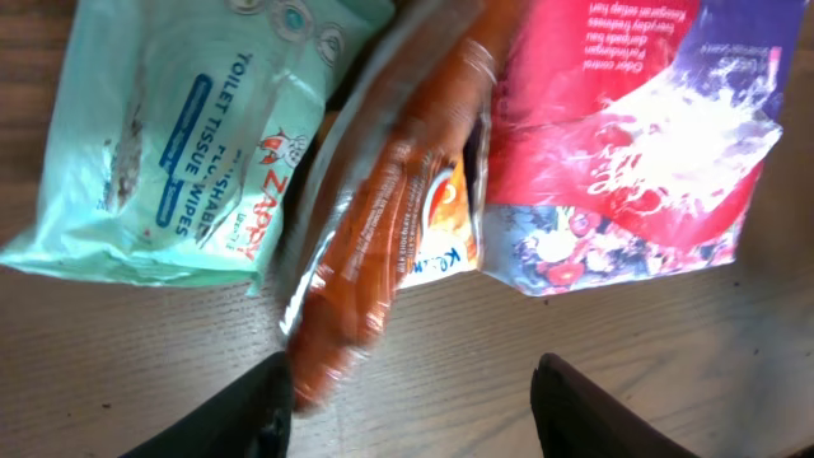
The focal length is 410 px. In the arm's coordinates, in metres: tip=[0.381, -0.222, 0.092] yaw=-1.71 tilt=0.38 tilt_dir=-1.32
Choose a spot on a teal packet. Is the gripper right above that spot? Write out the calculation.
Teal packet: at (201, 78)
Where the gripper would land: (364, 300)
Offset right in the image ~ -0.041 m
Offset up in the image ~ 0.066 m
Image right, in the arm's axes = (cos(yaw), sin(yaw)) = (cos(-1.71), sin(-1.71)) = (-0.139, -0.990)
Image up, in the arm's axes = (-sin(yaw), cos(yaw)) = (0.990, -0.139)
Move = offset right * image right + offset up * image up = -0.041 * (-0.139, -0.990) + 0.066 * (0.990, -0.139) = (0.071, 0.031) m
Target = tip + move = (0.381, -0.222) + (0.071, 0.031) = (0.452, -0.191) m
Distance to move = sqrt(0.071**2 + 0.031**2) = 0.077 m
Lined up (within 0.02 m)? 0.077 >= 0.02, so no
